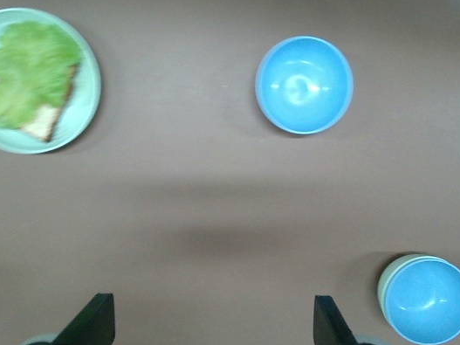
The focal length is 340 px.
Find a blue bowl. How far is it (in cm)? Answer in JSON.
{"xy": [305, 74], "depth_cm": 51.1}
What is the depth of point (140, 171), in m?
0.525
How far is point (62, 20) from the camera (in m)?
0.490
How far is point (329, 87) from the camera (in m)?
0.505
